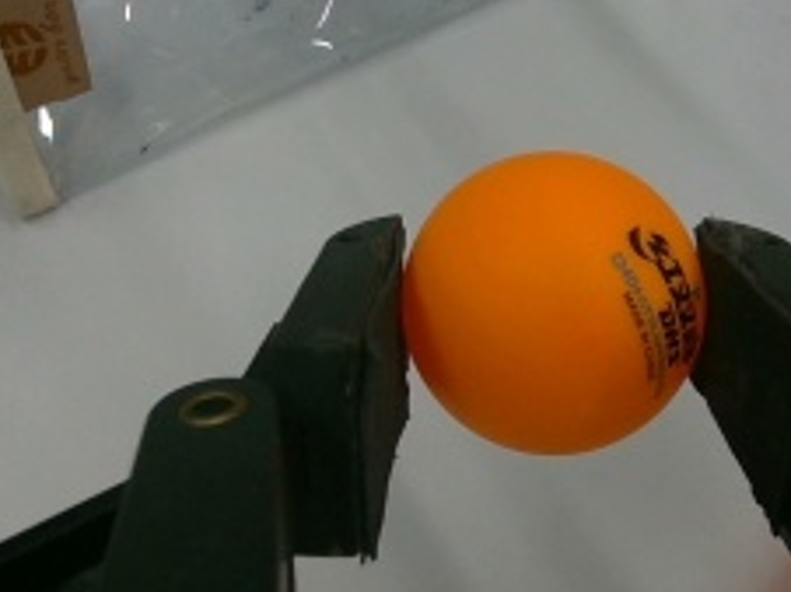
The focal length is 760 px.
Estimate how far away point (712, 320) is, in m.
0.087
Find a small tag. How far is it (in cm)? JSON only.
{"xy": [33, 40], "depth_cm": 17.7}
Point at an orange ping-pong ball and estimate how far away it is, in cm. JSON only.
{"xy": [519, 288], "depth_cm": 7.3}
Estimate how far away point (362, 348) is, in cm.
6.8
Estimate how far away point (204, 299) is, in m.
0.193
